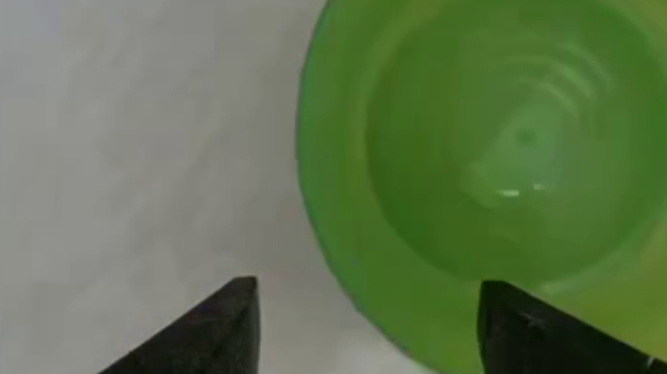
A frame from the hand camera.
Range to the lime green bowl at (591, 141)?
Approx. 6.7in

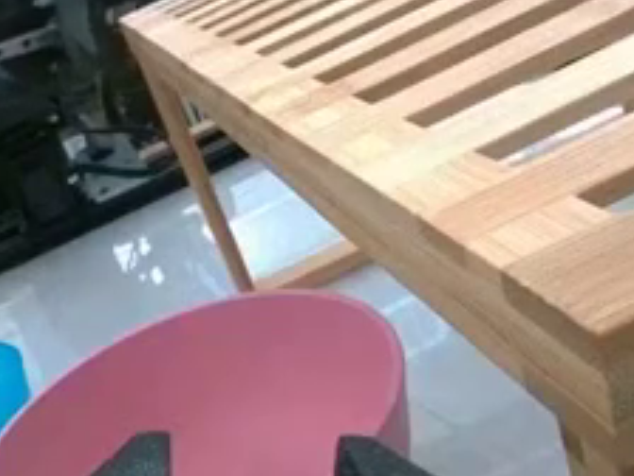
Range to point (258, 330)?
Approx. 14.6in

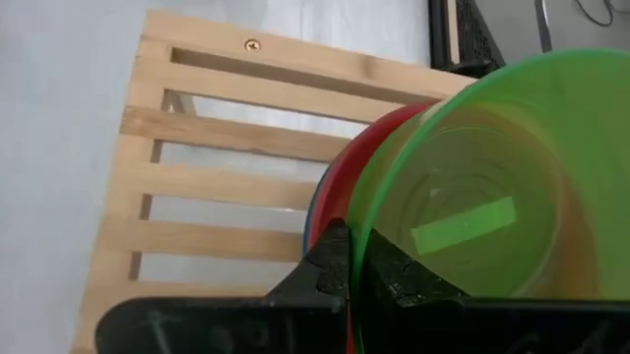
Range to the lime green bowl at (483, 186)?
Approx. 5.5in

